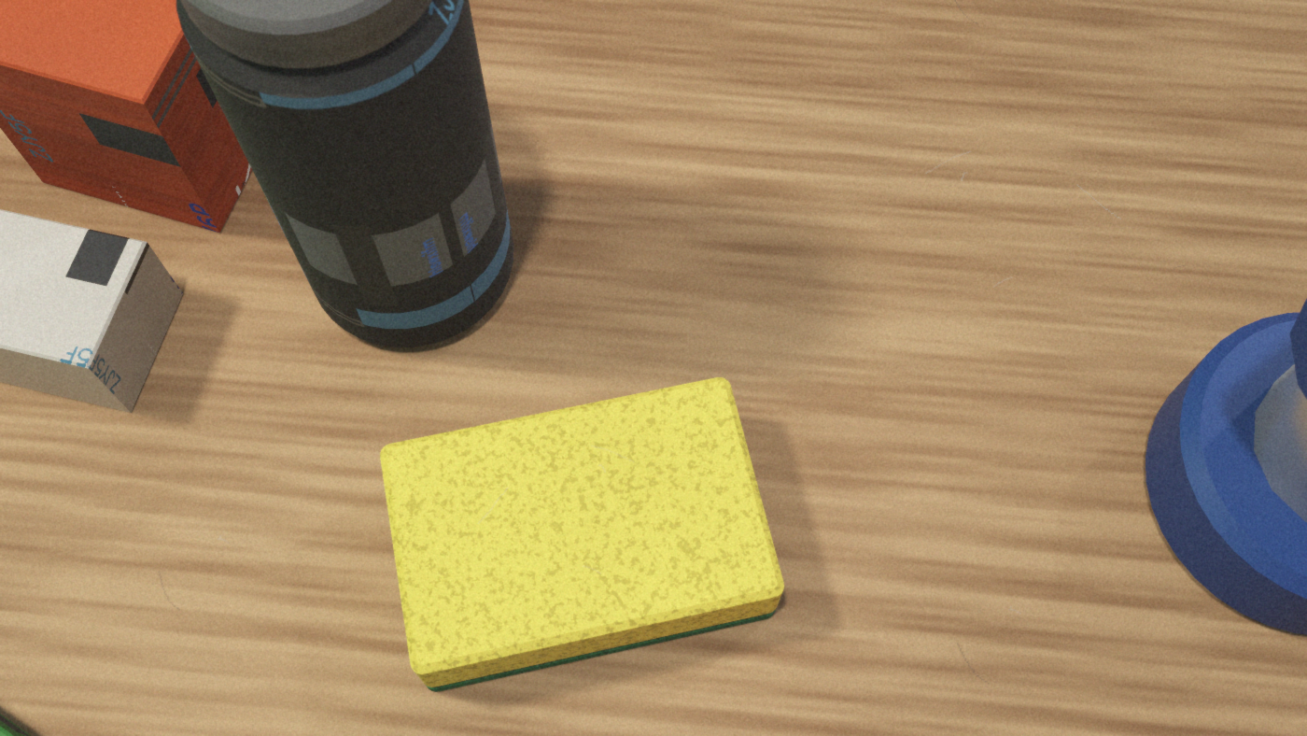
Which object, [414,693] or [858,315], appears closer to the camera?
[414,693]

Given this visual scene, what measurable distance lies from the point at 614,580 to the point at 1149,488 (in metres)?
0.16

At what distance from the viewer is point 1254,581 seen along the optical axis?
1.138 ft

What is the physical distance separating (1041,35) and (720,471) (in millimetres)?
207

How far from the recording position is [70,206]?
0.42 meters

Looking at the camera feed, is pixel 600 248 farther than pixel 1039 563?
Yes

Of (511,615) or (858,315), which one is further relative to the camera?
(858,315)

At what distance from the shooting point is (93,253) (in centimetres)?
37.5

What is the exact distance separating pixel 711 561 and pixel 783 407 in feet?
0.22

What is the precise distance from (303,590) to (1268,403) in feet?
0.88

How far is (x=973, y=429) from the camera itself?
39.1cm

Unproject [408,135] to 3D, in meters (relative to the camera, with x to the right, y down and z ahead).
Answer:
(-0.057, -0.054, 0.302)

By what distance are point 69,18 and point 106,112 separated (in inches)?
1.10

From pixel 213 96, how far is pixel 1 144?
0.09 m

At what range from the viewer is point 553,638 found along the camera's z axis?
0.34m

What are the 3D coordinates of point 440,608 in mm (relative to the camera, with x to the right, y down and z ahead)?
(-55, 62, 340)

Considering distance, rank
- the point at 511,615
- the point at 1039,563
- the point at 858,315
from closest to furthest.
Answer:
the point at 511,615 < the point at 1039,563 < the point at 858,315

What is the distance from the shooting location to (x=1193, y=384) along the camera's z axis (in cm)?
36.2

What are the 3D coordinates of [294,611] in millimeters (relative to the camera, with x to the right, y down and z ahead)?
(-101, 68, 367)

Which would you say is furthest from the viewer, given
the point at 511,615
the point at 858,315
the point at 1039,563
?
the point at 858,315

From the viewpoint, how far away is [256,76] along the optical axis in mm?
279

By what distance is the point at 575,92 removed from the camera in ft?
1.44

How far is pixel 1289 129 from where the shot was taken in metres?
0.43
